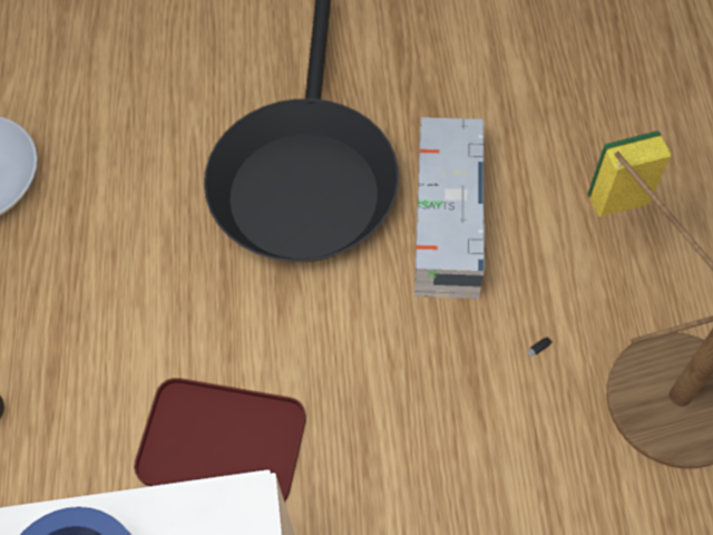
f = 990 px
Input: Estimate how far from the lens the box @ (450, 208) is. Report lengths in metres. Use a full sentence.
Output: The depth of the box @ (450, 208) is 1.160m.
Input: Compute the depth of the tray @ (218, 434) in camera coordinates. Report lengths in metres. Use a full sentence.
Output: As far as I can tell, the tray @ (218, 434) is 1.107m from the camera.
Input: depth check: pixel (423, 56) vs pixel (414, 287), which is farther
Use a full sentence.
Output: As for pixel (423, 56) and pixel (414, 287), the farther away is pixel (423, 56).
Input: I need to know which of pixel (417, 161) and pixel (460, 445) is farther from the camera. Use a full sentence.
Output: Looking at pixel (417, 161) and pixel (460, 445), the one further back is pixel (417, 161).
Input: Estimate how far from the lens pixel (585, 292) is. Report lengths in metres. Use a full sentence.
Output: The image puts pixel (585, 292) at a depth of 1.183m.
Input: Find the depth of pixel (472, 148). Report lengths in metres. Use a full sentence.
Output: From the lens, pixel (472, 148) is about 1.200m away.
